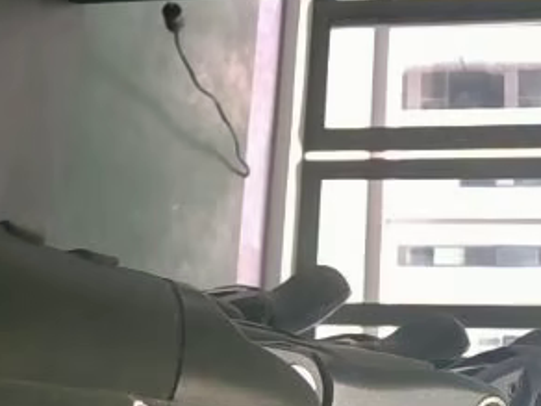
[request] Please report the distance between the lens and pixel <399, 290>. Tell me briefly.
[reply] Somewhere near 2.95 m.
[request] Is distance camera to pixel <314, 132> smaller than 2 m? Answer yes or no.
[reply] no
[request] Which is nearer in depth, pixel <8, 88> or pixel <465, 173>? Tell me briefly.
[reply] Closer: pixel <8, 88>
